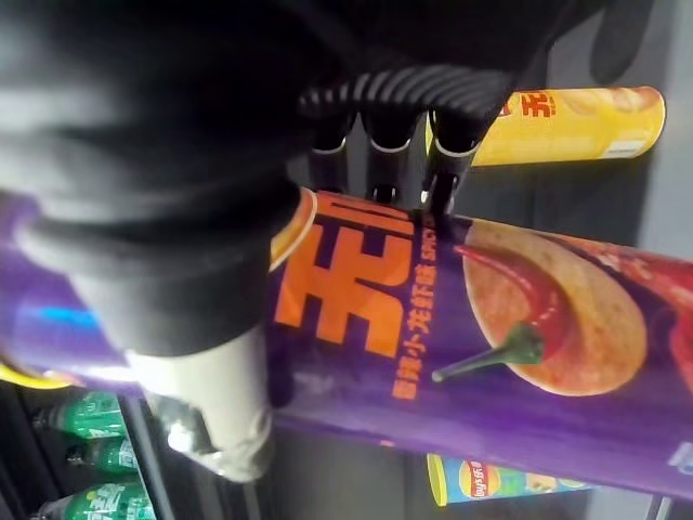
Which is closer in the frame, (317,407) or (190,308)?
(190,308)

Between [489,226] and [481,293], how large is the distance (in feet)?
0.09

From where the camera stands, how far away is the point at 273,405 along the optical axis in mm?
86

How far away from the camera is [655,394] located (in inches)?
3.33

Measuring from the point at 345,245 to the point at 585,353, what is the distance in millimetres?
71

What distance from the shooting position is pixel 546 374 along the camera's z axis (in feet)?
0.28

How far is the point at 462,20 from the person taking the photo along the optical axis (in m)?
0.05

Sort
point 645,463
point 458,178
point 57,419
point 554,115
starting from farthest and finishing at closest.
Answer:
point 57,419 → point 554,115 → point 458,178 → point 645,463

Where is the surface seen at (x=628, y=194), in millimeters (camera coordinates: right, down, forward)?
(272, -73, 303)

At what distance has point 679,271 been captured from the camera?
10.3 centimetres

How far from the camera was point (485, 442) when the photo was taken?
0.09 m

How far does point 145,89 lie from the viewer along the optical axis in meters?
0.04

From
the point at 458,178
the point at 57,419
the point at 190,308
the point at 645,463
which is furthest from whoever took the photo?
the point at 57,419

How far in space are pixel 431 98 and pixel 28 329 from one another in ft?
0.38

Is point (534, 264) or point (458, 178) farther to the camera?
point (458, 178)

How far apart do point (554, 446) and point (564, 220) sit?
381 mm

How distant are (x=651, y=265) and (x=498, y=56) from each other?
89mm

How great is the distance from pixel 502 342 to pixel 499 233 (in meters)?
0.04

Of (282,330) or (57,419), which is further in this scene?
(57,419)

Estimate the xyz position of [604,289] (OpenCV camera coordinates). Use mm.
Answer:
(78, 5, 95)

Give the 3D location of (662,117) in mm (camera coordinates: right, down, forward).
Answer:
(268, -129, 264)

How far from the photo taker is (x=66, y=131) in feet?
0.12

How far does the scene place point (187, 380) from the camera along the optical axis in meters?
0.06
